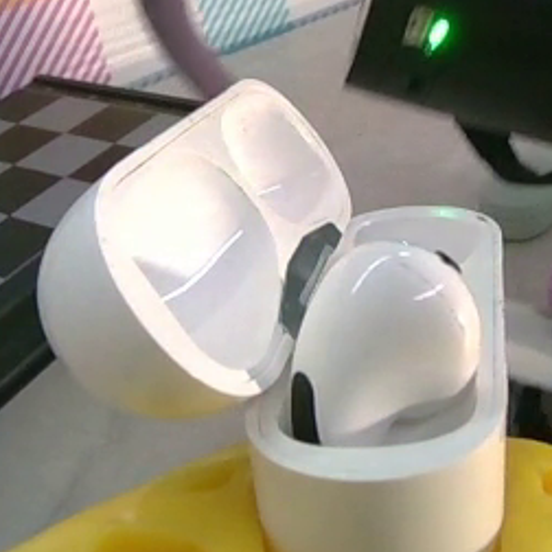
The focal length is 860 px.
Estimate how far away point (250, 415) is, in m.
0.068
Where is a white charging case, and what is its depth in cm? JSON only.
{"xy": [371, 509], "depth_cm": 6.1}
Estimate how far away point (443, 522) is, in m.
0.063
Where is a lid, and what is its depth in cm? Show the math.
Position in the image: (189, 255)
Opposite edges: (122, 159), (281, 371)
Span in pixels = √((281 − 122)² + (371 − 159)²) = 265 px
Real span ≈ 2.1 cm
Depth = focal length × real span / span in pixels = 860 × 2.1 / 265 = 6.8 cm
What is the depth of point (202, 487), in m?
0.074
